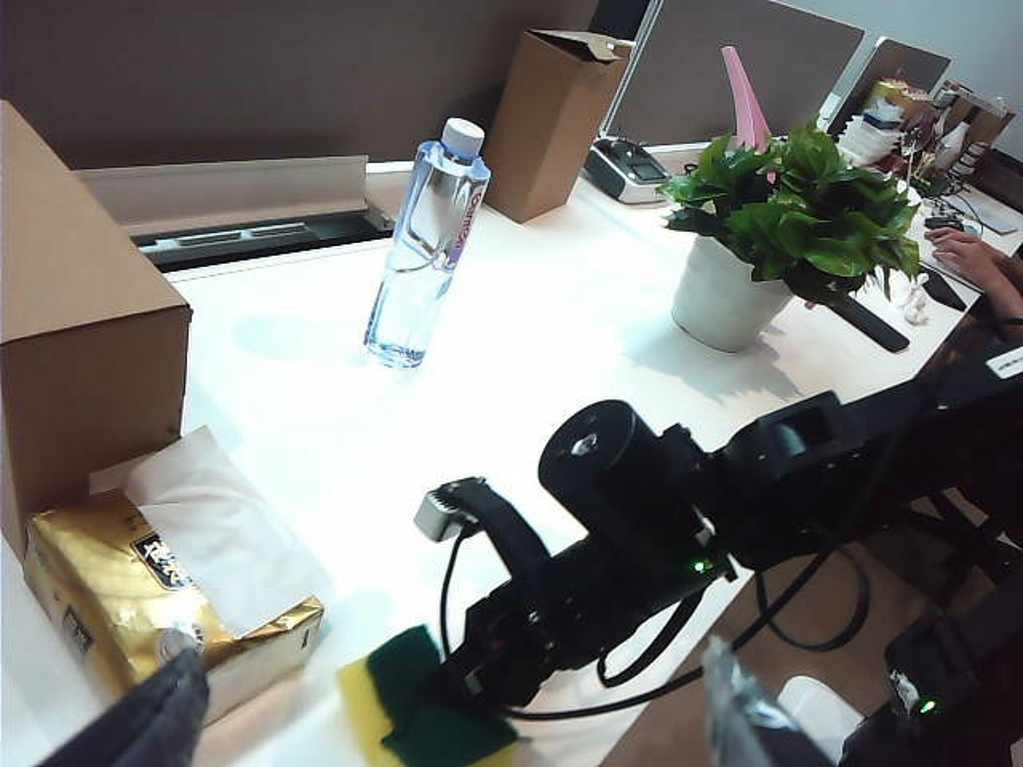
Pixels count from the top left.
| deeper object, the potted plant vs the bottle | The potted plant |
| width across the bottle | 60 millimeters |
| d(the potted plant at pixel [769, 226], the bottle at pixel [425, 243]) | 405 millimeters |
| est. length of the bottle | 234 millimeters |
